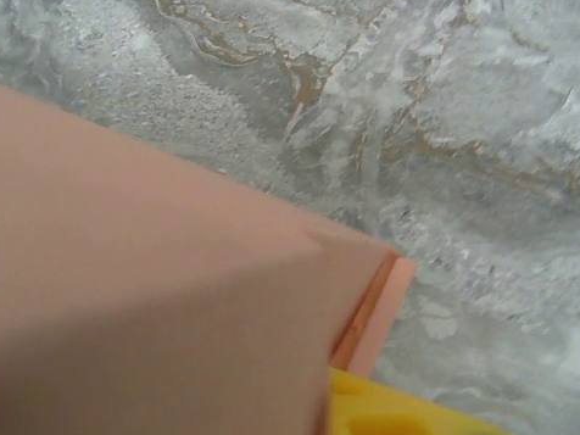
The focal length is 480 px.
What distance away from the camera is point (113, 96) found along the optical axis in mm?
231

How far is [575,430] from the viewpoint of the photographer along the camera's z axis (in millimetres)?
155

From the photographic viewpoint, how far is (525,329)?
0.555 ft

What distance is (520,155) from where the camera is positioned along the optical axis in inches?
7.75

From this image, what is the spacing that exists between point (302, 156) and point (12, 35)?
18.6 centimetres

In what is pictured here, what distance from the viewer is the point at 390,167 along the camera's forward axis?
20.0cm

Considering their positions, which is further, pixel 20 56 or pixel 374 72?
pixel 20 56

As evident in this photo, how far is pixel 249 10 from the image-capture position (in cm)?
24.6

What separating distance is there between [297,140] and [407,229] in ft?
0.200

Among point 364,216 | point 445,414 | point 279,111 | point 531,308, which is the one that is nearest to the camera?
point 445,414

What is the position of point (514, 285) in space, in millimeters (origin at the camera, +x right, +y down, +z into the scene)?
(80, 24, 176)

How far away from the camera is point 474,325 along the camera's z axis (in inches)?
6.74

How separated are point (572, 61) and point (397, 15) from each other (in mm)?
80

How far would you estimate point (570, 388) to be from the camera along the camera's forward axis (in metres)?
0.160

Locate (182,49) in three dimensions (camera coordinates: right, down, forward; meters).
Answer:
(-0.055, -0.086, 0.240)

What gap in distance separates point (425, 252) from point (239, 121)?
100 mm

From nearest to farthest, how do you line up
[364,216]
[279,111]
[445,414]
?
[445,414]
[364,216]
[279,111]

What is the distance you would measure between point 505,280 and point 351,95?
101 millimetres

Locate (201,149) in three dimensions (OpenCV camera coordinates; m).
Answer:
(-0.040, -0.031, 0.212)

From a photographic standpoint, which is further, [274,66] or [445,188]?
[274,66]

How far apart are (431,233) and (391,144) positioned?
43 millimetres

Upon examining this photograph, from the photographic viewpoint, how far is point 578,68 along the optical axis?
0.212 meters

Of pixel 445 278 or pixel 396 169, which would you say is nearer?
pixel 445 278
